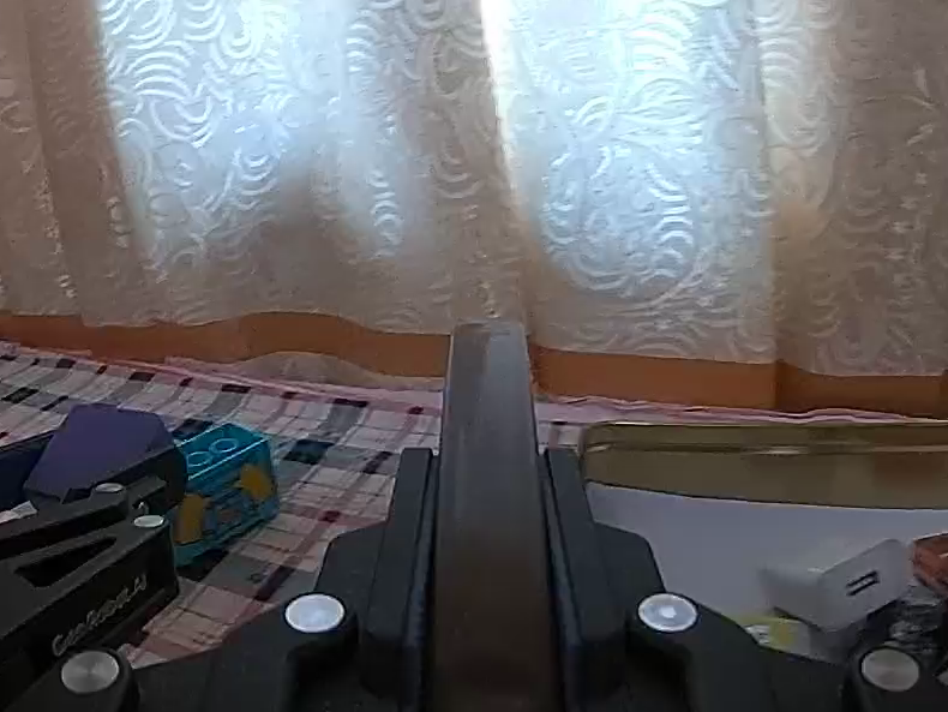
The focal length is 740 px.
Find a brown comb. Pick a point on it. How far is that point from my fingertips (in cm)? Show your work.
Where the fingertips would meet: pixel (486, 483), depth ~ 12.9 cm
Brown comb: pixel (487, 533), depth ~ 9.3 cm
Forward = object depth - fingertip depth = 9.3 - 12.9 = -3.6 cm
Right of the fingertips ~ 0.0 cm
Down from the fingertips ~ -0.3 cm
Straight-line distance = sqrt(forward**2 + right**2 + down**2) = sqrt((-3.6)**2 + 0.0**2 + (-0.3)**2) = 3.6 cm
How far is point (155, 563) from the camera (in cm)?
13.8
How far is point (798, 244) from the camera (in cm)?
38.0
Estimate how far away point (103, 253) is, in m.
0.502
